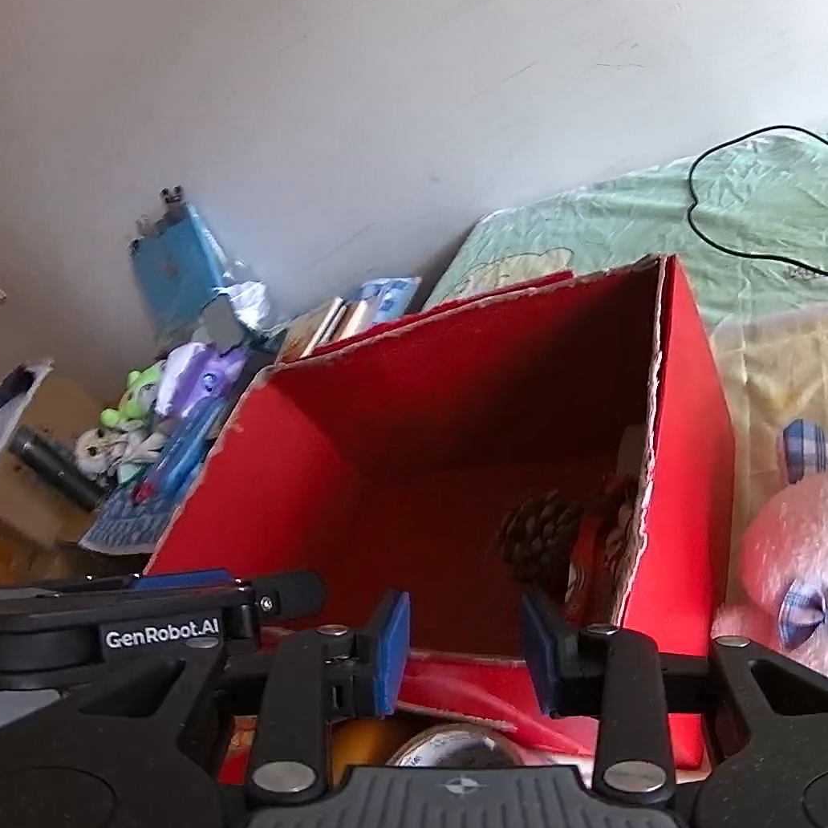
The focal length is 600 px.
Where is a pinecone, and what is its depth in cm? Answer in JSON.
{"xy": [540, 532], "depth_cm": 28.9}
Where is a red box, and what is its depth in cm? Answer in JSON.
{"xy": [371, 463], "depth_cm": 46.1}
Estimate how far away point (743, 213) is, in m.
0.46
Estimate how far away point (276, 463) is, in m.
0.41
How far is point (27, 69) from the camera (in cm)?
68.6
